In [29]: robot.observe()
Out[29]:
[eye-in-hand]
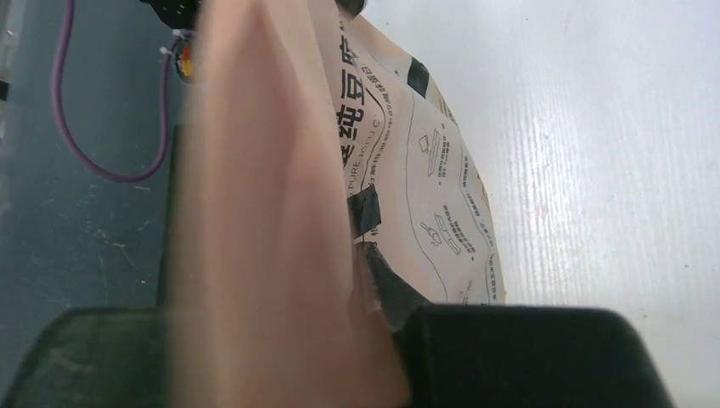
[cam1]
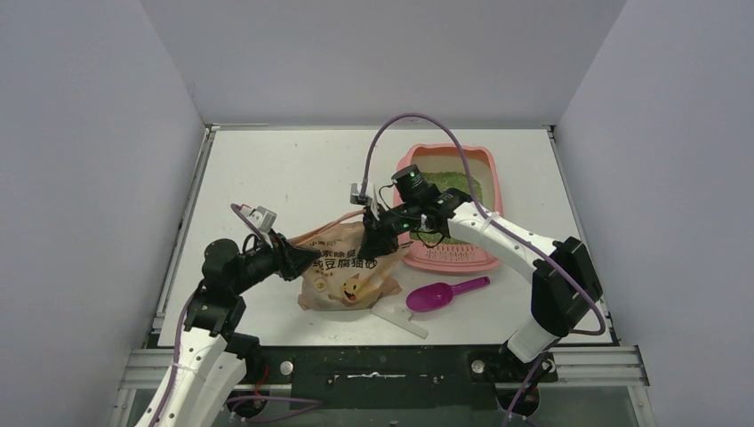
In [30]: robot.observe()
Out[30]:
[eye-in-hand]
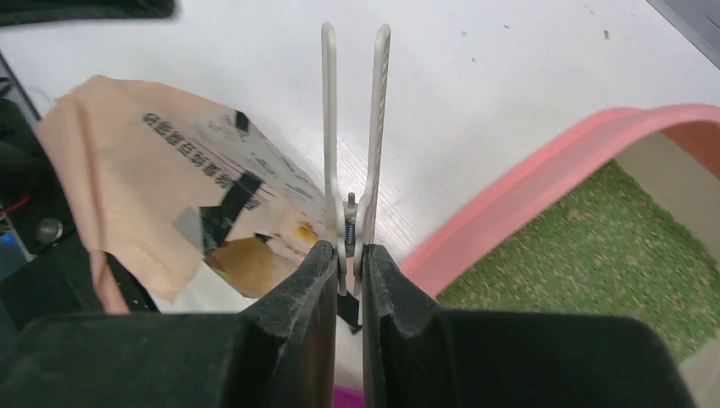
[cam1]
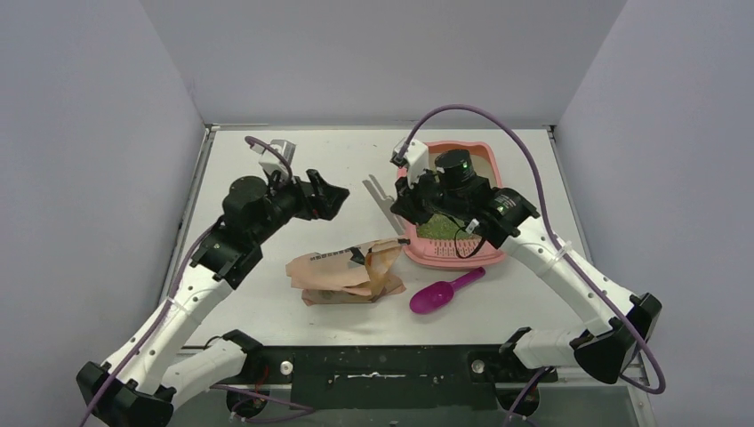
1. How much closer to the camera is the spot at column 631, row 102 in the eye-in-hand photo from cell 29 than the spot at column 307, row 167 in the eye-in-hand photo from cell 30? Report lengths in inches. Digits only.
6.5
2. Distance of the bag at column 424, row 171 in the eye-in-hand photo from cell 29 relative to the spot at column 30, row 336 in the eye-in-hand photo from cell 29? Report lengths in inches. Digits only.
6.2
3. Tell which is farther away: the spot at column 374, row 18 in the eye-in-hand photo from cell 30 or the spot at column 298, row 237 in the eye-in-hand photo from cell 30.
spot at column 374, row 18 in the eye-in-hand photo from cell 30
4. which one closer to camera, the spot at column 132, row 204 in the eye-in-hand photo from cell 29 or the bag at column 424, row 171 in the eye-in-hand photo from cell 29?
bag at column 424, row 171 in the eye-in-hand photo from cell 29
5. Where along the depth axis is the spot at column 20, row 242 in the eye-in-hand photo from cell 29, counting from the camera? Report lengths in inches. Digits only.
19.9
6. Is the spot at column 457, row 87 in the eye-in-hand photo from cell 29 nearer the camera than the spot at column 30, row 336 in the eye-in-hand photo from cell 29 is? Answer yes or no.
No
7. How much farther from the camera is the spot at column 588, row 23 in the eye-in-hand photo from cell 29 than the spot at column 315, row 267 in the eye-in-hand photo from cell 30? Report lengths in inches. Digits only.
7.0
